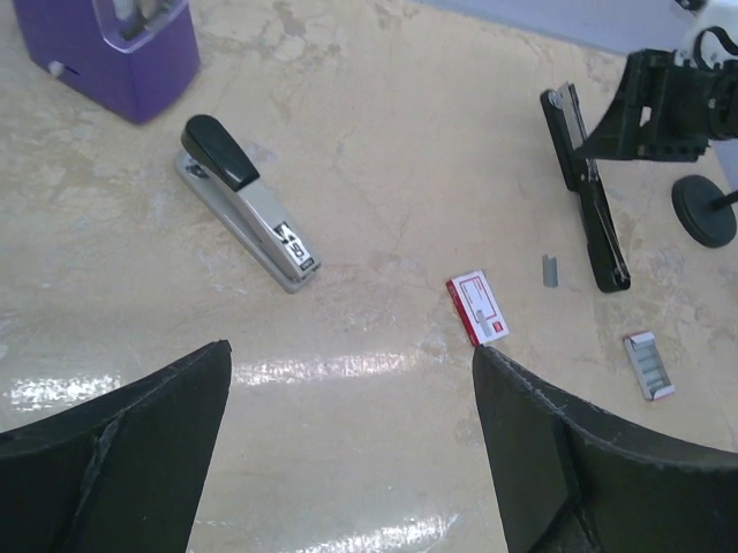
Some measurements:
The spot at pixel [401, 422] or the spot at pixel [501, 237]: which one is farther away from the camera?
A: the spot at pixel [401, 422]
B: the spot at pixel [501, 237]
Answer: B: the spot at pixel [501, 237]
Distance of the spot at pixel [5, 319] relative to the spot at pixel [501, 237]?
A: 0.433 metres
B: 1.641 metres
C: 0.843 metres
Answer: A: 0.433 metres
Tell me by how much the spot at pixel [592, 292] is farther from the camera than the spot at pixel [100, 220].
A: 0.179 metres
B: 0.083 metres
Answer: A: 0.179 metres
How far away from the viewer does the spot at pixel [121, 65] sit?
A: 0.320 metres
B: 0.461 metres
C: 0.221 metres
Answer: A: 0.320 metres
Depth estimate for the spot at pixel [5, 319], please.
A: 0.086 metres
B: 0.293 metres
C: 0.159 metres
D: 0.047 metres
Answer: B: 0.293 metres
